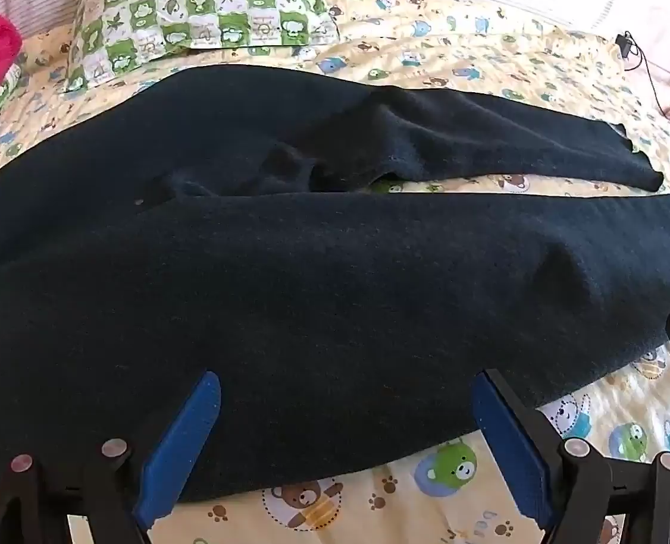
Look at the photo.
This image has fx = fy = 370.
How far does point (190,208) lie from the point of view of this shot?
A. 18.8 cm
B. 29.0 cm
A
Which is the more faraway one, point (478,456) or point (132,467)?
A. point (478,456)
B. point (132,467)
A
distance camera point (632,358)
A. 13.9 cm
B. 66.2 cm
C. 23.4 cm
D. 39.3 cm
A
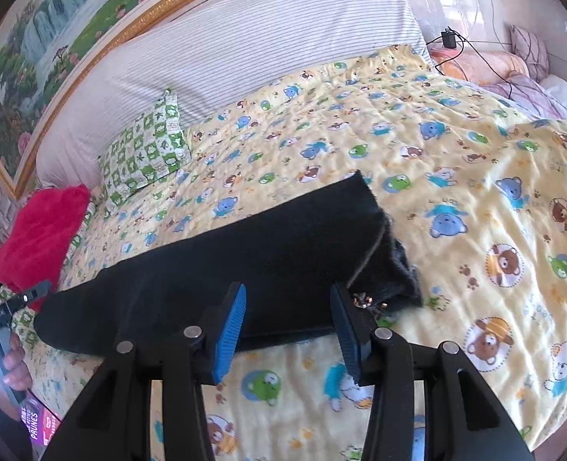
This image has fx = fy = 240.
How far does point (282,168) lie from the point of view of this shot?
A. 29.1 cm
B. 13.4 cm
C. 6.2 cm
A
Which is the more faraway one, point (440,223) or point (292,374)?
A. point (440,223)
B. point (292,374)
A
distance camera point (325,408)
A. 5.0 cm
B. 9.5 cm
B
